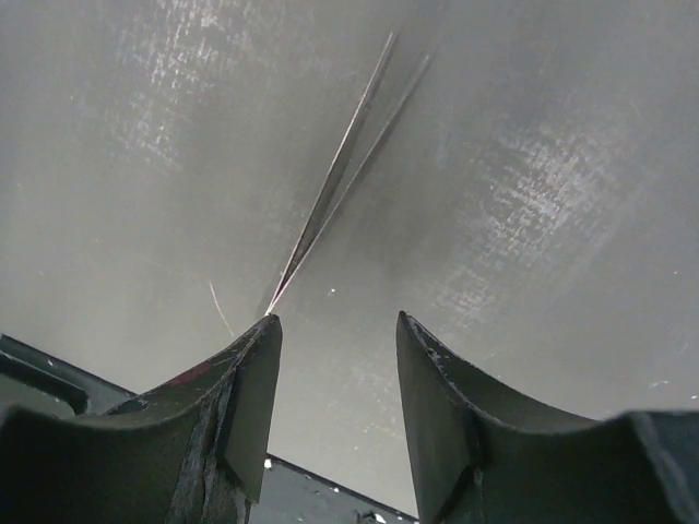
Check the photo: how much farther is the surface at (367, 377) than the surface at (469, 108), in mm?
Answer:
51
How far off is the surface at (240, 348) from whoever took this picture, in mm?
Answer:
109
the surface at (286, 362) or the surface at (93, 103) nearer to camera
Answer:
surface at (93, 103)
